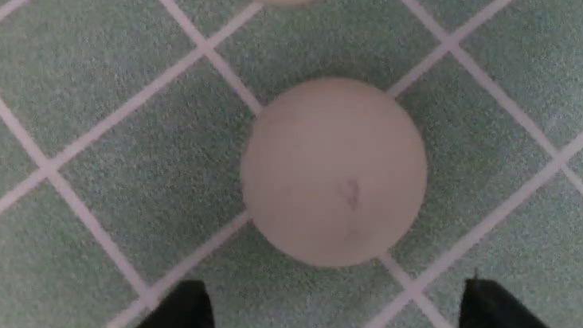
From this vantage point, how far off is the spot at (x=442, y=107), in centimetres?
17.6 centimetres
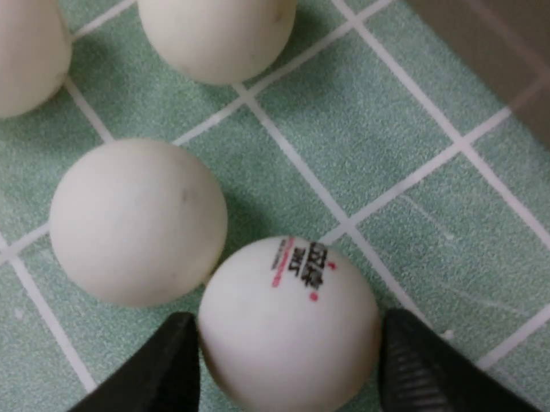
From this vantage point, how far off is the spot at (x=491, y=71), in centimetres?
14.8 centimetres
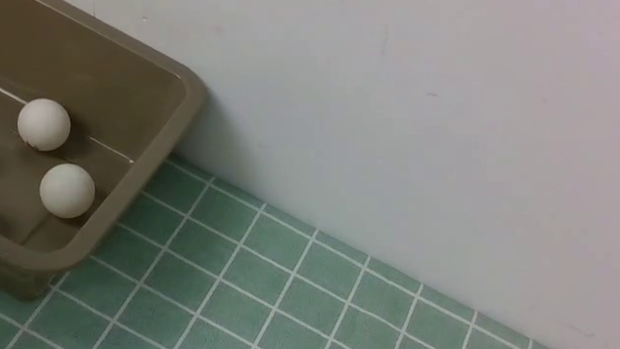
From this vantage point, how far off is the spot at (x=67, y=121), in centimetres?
67.5 centimetres
